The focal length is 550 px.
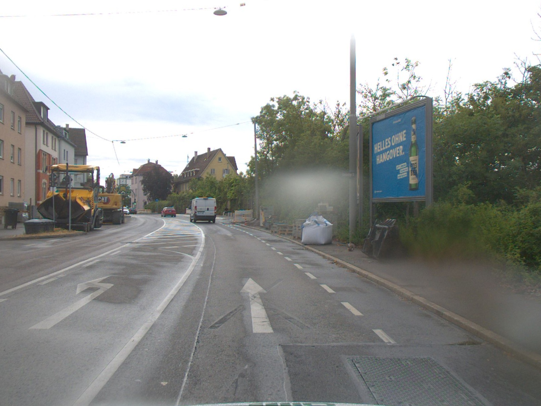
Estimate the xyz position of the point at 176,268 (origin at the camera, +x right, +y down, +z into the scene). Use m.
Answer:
(-2.24, 1.49, 13.04)

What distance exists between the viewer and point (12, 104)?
4675 centimetres

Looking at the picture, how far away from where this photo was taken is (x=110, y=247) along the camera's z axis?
19190 millimetres

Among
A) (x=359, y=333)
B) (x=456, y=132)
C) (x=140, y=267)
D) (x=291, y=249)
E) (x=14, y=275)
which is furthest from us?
(x=291, y=249)

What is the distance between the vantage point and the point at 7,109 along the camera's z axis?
4520cm

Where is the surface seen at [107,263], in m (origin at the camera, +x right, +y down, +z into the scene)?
(-4.21, 1.47, 14.02)

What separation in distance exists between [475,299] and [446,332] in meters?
2.06

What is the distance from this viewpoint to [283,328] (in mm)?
6980

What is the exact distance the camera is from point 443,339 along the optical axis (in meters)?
6.40

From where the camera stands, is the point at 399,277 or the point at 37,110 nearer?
the point at 399,277

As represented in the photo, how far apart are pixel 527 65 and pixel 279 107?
38438 millimetres

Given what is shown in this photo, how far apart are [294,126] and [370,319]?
49.2 m

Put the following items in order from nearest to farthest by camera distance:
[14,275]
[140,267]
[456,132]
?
[14,275], [140,267], [456,132]

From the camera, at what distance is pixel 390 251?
45.9ft

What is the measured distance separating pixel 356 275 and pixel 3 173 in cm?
3965

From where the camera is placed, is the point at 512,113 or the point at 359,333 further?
the point at 512,113

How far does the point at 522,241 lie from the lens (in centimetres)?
1110

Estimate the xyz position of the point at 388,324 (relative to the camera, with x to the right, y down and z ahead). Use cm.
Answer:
(154, 151, 713)

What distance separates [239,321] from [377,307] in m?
2.32

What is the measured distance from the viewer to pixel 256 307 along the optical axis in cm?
826

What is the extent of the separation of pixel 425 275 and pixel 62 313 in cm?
731

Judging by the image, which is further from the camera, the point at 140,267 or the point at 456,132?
the point at 456,132

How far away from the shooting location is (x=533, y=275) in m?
10.0
